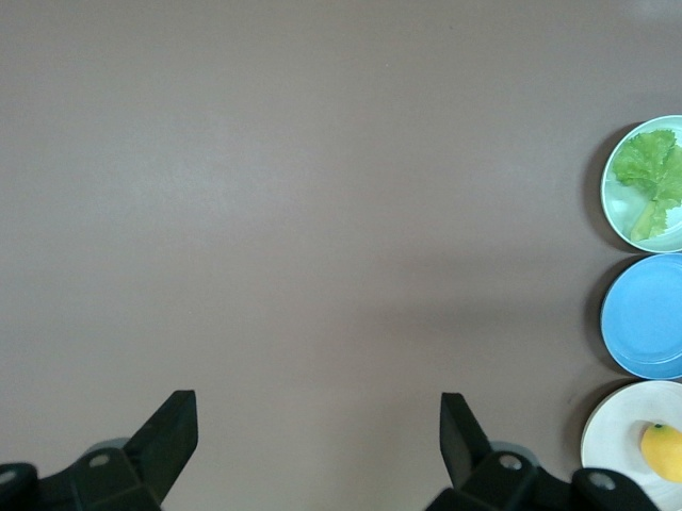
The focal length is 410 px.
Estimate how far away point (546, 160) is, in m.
0.616
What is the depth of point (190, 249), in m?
0.622
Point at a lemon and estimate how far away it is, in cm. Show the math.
Location: (664, 451)
Edge pixels: (661, 425), (661, 476)
Apparent size = 476 - 425 = 51 px
Real size ~ 7.3 cm
Distance from the camera = focal length * real size / apparent size = 410 * 7.3 / 51 = 58.7 cm
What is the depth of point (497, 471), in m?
0.102
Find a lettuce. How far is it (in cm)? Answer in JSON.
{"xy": [652, 165], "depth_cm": 60.1}
